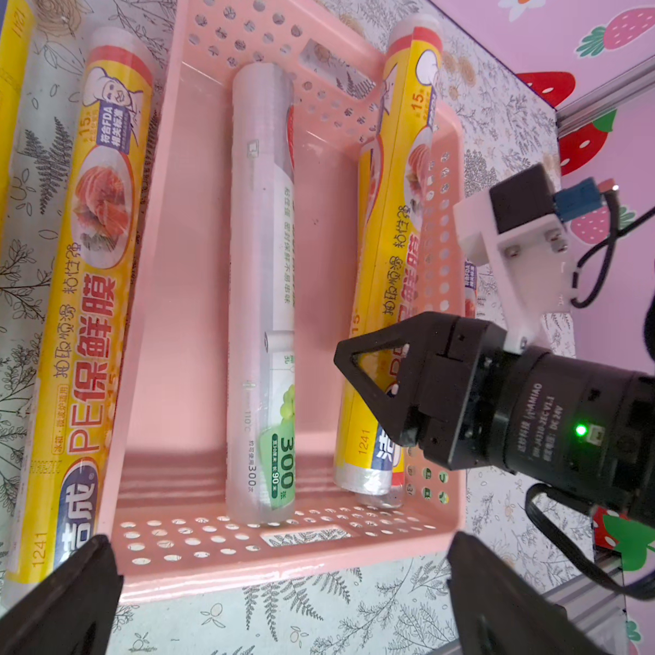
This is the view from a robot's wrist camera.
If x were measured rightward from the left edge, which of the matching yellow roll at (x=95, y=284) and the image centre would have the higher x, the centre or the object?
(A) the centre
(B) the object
(A) the centre
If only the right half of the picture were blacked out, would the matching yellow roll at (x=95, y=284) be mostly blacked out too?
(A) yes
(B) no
(B) no
